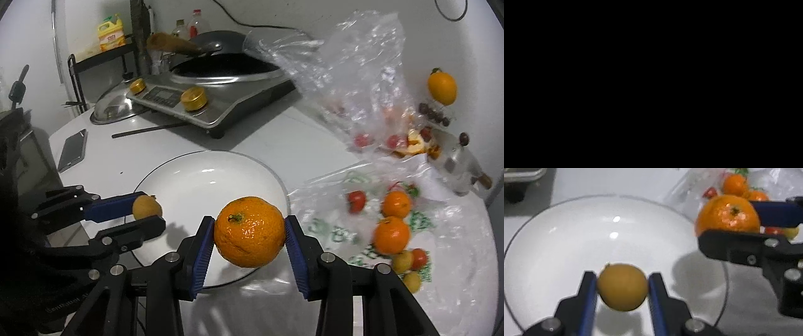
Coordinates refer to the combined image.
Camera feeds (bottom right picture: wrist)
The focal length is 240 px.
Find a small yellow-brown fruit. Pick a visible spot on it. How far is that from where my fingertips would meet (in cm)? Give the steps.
Where the fingertips would meet: at (620, 282), depth ≈ 13.1 cm
Small yellow-brown fruit: at (622, 292), depth ≈ 10.7 cm
Ahead = object depth − fingertip depth = 10.7 − 13.1 = -2.4 cm
Right of the fingertips ≈ 0.1 cm
Down from the fingertips ≈ -0.2 cm
Distance = √(ahead² + right² + down²) = √((-2.4)² + 0.1² + (-0.2)²) = 2.4 cm
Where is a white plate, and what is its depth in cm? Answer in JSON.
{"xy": [560, 241], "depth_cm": 21.7}
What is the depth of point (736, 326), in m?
0.17
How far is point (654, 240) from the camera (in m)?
0.23
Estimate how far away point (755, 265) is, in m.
0.10
